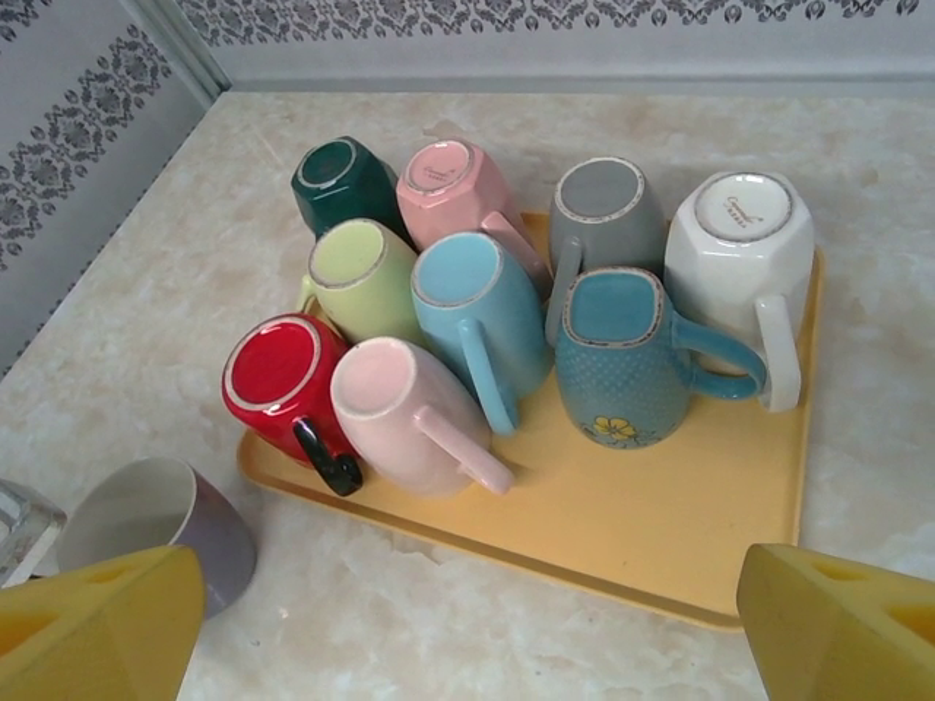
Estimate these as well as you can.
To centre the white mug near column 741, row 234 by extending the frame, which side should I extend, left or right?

Right.

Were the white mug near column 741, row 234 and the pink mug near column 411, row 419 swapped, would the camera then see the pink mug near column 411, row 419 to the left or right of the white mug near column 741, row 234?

Right.

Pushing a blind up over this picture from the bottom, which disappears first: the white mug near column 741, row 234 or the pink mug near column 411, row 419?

The pink mug.

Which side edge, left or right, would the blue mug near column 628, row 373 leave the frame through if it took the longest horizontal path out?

Left.

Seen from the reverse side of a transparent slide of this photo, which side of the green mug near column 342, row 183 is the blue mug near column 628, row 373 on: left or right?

Left.

